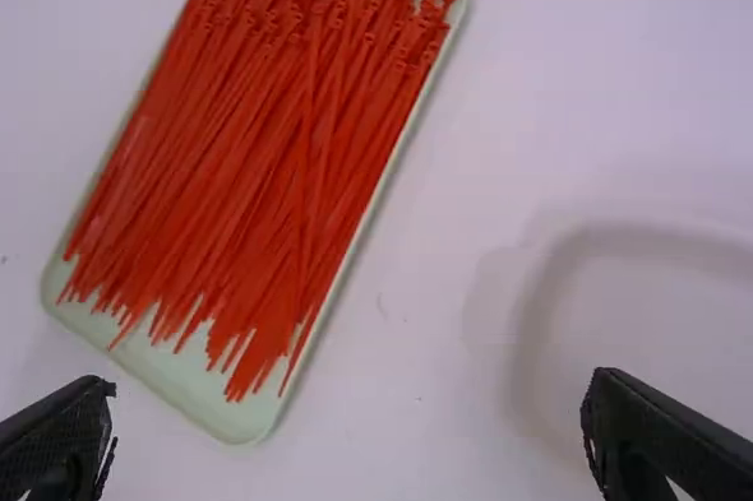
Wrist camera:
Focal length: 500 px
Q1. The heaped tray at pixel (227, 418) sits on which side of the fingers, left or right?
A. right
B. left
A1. B

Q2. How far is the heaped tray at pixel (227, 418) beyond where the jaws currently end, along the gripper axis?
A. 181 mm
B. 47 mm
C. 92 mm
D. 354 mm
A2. A

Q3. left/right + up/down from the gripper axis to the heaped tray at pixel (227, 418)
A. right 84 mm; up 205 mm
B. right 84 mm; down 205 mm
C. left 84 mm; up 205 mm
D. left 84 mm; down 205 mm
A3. D

